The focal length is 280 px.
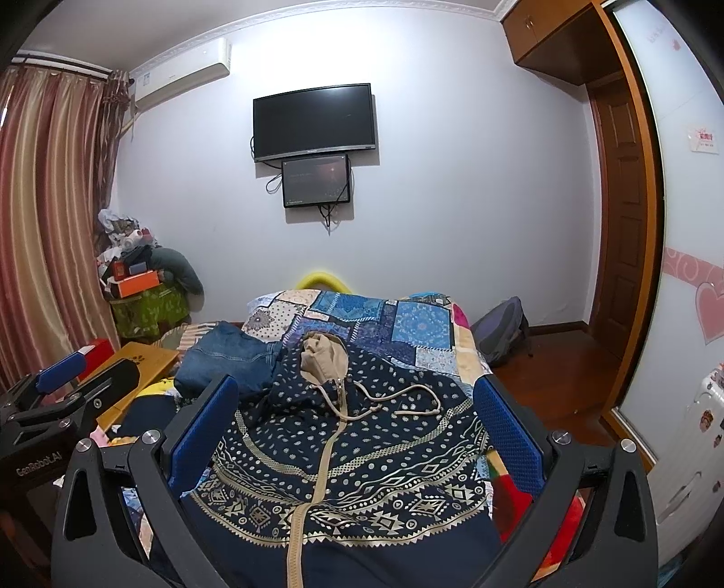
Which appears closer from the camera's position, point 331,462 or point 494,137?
point 331,462

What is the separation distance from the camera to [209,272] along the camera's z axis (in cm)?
175.3

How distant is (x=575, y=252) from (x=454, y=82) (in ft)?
4.861

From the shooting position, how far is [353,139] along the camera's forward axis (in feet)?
4.621

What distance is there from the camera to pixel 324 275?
1726 mm

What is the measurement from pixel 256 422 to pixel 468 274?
1.573 meters

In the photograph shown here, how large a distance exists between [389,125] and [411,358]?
1.373 meters

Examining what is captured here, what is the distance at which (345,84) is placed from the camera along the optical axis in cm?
129.7

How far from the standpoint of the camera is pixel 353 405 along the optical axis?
1.644 feet

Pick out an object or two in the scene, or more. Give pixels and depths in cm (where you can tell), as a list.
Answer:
- wardrobe (670, 225)
- backpack (500, 334): 146.9 cm

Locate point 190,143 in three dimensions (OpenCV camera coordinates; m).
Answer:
(-1.128, -1.073, 1.470)

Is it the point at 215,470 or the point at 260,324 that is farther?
the point at 260,324

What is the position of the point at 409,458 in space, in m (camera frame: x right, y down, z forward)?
(0.074, 0.211, 0.322)

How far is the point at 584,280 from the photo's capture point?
1.650 m

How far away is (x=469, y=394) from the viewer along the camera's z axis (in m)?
0.475

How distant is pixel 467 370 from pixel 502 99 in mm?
1759

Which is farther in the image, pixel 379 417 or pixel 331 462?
pixel 379 417

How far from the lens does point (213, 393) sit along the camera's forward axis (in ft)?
0.297
